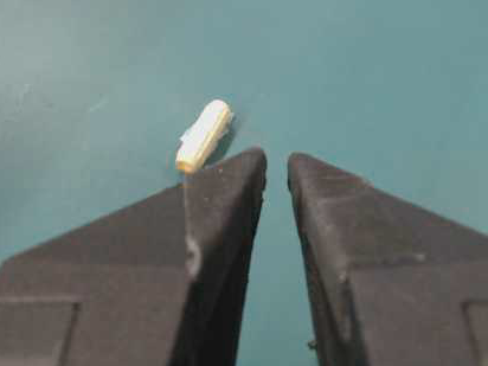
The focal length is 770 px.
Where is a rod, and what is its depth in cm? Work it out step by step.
Position in the image: (203, 135)
Opposite edges: (190, 126), (222, 152)
Size in the image = sqrt((222 - 190)^2 + (152 - 126)^2) = 41 px
Actual size ≈ 1.3 cm
Distance from the camera = focal length * actual size / size in the image = 770 * 1.3 / 41 = 24.4 cm
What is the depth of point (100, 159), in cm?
22.8
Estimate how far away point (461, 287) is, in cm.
8.3
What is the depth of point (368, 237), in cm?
10.0
